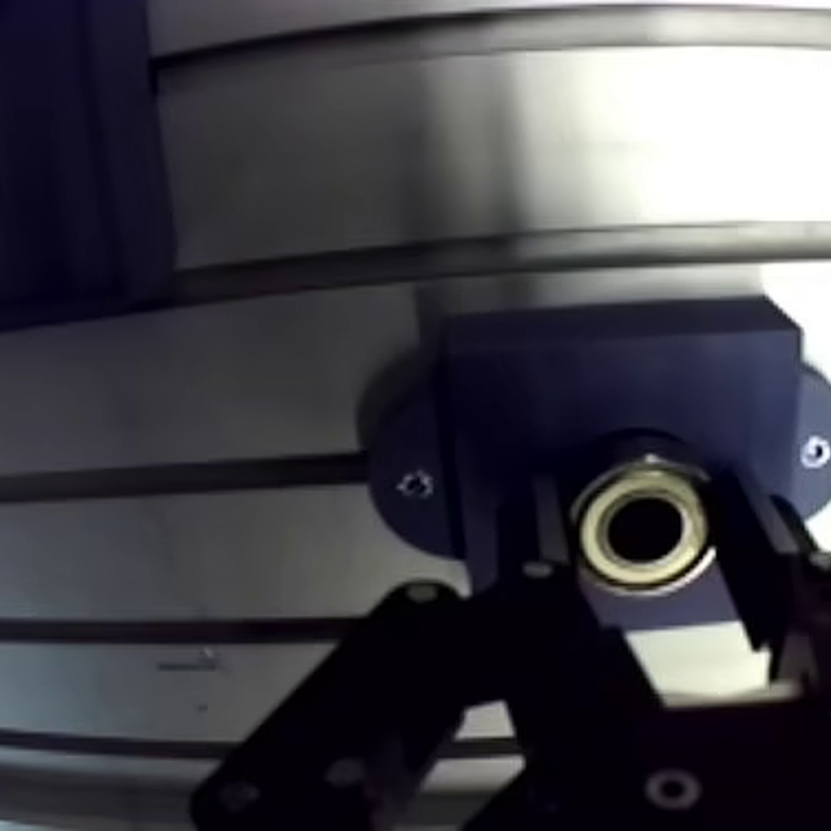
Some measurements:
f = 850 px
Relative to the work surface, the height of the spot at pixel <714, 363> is two centimetres.
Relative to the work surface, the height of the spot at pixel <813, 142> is zero centimetres.
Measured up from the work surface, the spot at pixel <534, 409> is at two centimetres.
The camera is eighteen centimetres above the work surface.
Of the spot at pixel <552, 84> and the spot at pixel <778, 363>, the spot at pixel <778, 363> is higher.
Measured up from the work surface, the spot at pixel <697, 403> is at two centimetres.
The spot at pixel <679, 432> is two centimetres above the work surface.
